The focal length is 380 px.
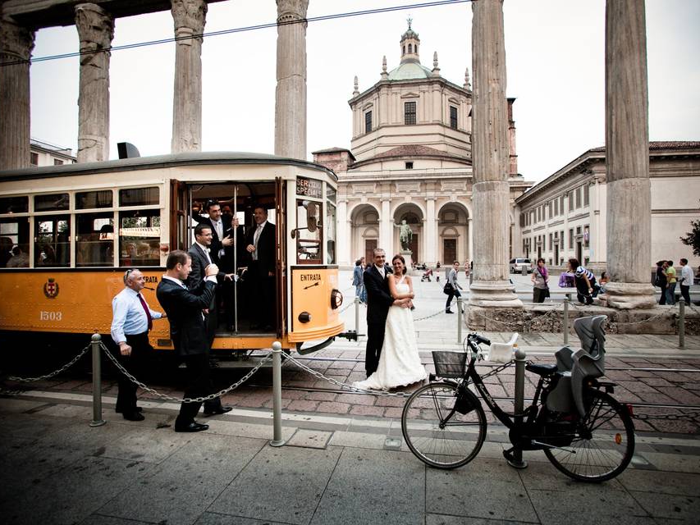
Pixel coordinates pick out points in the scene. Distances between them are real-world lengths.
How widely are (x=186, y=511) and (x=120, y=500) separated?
0.59 meters

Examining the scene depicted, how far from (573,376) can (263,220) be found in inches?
182

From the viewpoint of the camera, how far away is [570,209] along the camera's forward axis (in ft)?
127

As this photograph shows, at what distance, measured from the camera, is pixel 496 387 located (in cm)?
542

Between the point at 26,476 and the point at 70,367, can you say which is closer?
the point at 26,476

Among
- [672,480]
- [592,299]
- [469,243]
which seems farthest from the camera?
[469,243]

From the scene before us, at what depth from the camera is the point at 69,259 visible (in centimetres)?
627

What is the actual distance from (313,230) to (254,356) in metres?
2.30

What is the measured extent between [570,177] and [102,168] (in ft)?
138

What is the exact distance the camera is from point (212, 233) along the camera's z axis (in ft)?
19.1

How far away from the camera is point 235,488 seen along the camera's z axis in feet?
10.1

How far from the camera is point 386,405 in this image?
4856mm

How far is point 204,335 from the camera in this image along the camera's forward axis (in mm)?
4179

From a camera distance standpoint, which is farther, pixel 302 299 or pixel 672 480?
pixel 302 299

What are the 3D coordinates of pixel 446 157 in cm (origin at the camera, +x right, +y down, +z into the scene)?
(1246, -1367, 4832)

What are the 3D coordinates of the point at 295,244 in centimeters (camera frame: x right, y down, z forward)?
(-83, -27, 572)

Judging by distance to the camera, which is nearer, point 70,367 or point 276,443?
point 276,443

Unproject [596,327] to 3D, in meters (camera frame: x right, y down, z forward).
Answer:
(2.00, 0.53, 3.00)

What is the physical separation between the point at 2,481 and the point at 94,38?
16.9 m

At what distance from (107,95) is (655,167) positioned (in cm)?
4090

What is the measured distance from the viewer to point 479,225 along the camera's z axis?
34.3ft

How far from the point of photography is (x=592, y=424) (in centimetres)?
312

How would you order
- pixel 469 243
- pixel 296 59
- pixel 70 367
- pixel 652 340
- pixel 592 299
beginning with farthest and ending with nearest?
pixel 469 243, pixel 296 59, pixel 592 299, pixel 652 340, pixel 70 367
